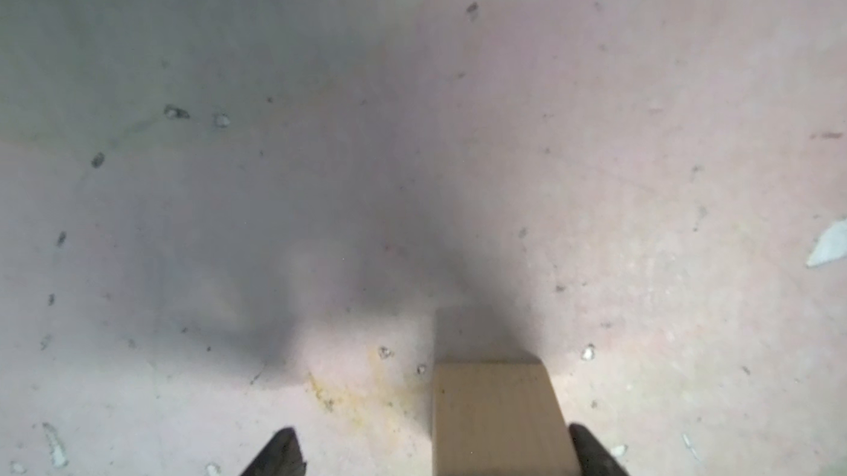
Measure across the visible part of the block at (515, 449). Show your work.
True span ~ 2.8 cm
Edges: (433, 450), (574, 449)
Span in pixels = sqrt((574 - 433)**2 + (450 - 449)**2) = 141 px
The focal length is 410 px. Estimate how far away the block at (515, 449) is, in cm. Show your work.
Distance from the camera = focal length * true span / span in pixels = 410 * 2.8 / 141 = 8.1 cm
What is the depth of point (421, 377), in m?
0.103
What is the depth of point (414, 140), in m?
0.082
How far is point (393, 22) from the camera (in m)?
0.074
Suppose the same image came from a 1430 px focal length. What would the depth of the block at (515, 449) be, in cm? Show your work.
Distance from the camera = focal length * true span / span in pixels = 1430 * 2.8 / 141 = 28.4 cm
